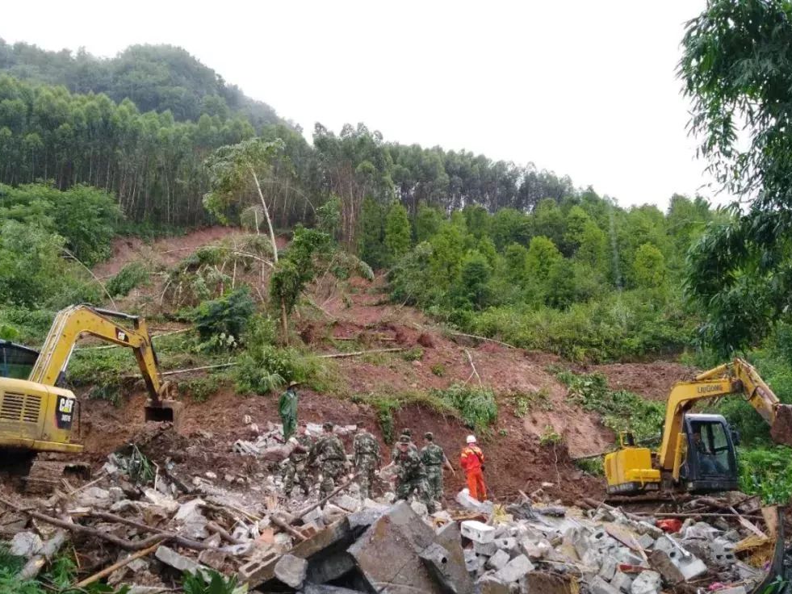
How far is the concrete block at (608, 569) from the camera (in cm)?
657.4
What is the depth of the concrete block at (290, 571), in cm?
557.8
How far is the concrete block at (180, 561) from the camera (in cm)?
599.2
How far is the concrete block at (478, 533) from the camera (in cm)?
676.2
